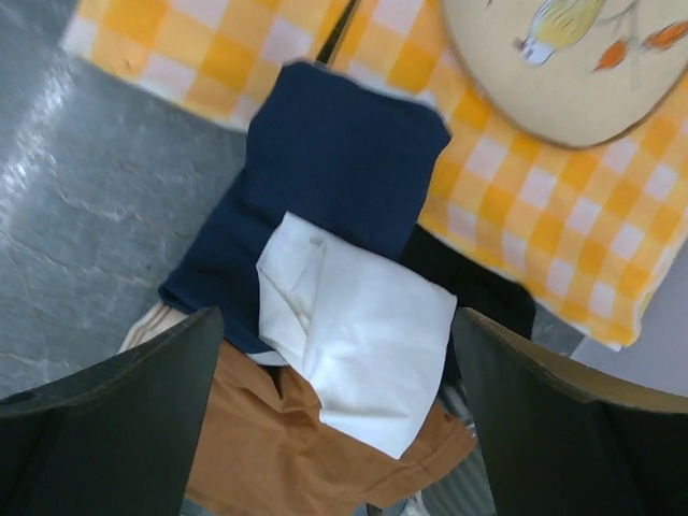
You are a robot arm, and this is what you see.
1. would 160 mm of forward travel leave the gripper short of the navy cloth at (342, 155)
No.
